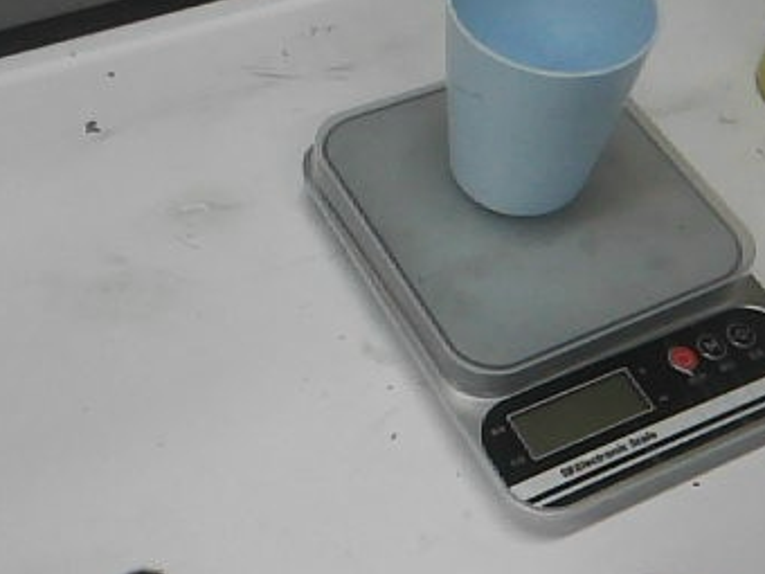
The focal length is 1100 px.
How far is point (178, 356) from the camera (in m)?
0.437
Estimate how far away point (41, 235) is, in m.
0.466
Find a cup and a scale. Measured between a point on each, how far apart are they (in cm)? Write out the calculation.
Cup: at (552, 21), depth ≈ 42.8 cm
Scale: at (608, 354), depth ≈ 42.7 cm
Difference in the image plane ≈ 13.0 cm
Depth difference = 42.8 - 42.7 = 0.1 cm
Total distance = sqrt(difference in the image plane^2 + depth difference^2) = sqrt(13.0^2 + 0.1^2) = 13.0 cm
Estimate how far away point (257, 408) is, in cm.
42.7
